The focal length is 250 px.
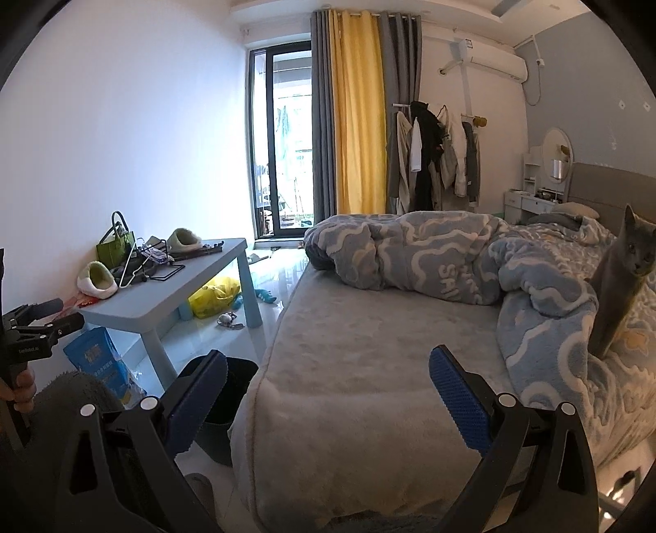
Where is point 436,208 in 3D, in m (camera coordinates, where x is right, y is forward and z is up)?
(0.964, 2.013, 0.605)

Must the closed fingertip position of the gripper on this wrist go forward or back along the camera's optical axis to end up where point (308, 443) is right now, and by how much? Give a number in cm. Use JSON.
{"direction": "forward", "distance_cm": 12.3}

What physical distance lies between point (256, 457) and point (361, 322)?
12.16 inches

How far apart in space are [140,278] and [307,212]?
7.006ft

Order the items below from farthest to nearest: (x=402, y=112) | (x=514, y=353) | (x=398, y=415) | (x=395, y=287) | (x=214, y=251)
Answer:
(x=402, y=112) → (x=214, y=251) → (x=395, y=287) → (x=514, y=353) → (x=398, y=415)

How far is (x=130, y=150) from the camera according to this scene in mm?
823

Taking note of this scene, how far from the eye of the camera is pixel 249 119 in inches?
86.00

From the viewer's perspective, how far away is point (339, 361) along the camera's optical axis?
1.220ft

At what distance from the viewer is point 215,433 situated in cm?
43.4

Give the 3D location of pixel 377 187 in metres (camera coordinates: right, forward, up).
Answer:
(0.443, 2.105, 0.790)

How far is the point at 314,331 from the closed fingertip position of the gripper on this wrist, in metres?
0.325

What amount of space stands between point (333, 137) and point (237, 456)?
2212mm

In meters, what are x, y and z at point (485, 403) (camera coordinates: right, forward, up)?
(0.056, 0.067, -0.044)

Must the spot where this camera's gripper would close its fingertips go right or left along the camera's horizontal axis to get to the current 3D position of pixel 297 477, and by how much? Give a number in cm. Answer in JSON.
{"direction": "left", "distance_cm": 3.6}

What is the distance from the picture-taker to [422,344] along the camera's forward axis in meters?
0.407

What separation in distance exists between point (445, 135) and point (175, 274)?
2165mm

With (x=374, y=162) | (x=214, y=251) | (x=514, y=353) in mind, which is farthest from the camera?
(x=374, y=162)

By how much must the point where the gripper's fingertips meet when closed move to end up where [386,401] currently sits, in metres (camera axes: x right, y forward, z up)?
(0.076, 0.162, -0.125)

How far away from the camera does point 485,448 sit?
57 mm

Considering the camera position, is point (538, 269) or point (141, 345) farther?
point (141, 345)

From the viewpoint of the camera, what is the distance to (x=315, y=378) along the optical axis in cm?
34.2

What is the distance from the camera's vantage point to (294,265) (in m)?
2.107

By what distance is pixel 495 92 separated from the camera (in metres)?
1.655

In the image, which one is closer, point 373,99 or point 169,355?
point 169,355

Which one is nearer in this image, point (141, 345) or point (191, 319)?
point (141, 345)

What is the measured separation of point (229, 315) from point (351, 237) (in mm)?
1006

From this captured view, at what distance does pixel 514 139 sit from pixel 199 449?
333.6 centimetres
